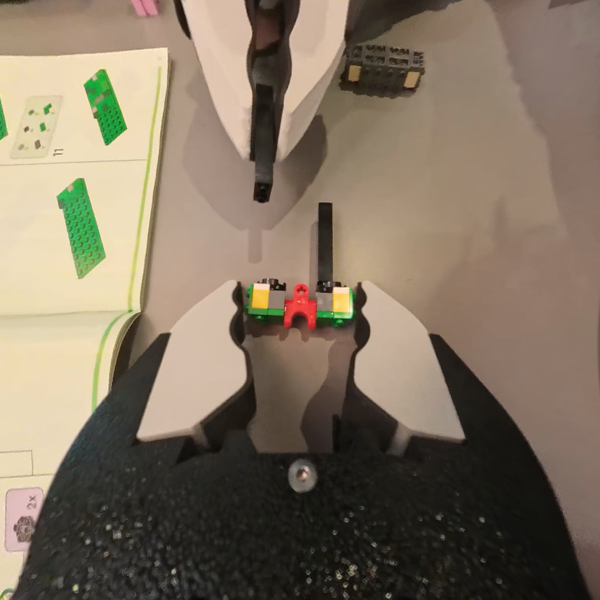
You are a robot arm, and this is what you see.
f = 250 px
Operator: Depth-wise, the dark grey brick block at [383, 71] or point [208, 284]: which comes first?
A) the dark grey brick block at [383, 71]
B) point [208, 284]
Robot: B)
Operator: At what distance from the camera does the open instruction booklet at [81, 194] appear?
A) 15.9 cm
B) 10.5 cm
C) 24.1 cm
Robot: A)
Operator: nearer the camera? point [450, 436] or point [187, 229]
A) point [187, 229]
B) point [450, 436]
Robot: B)
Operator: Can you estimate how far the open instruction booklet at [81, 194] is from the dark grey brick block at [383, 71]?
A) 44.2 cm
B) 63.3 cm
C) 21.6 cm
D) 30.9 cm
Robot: C)
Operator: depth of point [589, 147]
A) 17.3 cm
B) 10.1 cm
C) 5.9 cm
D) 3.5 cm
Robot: A)
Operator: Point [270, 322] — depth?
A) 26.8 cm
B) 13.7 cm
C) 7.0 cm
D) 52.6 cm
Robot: B)
